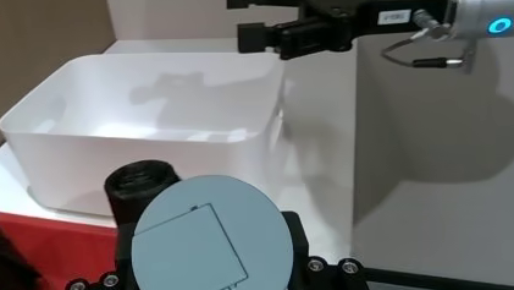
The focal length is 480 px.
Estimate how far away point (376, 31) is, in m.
0.331
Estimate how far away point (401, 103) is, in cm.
95.2
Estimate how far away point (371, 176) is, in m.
1.047
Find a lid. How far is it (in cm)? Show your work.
Pixel: (213, 251)
Opposite edges: (132, 261), (292, 251)
Size in the image = √((292 - 132)² + (261 - 251)²) = 160 px
True size ≈ 5.0 cm
Distance from the camera = focal length · true size / size in the image = 480 · 5.0 / 160 = 15.0 cm
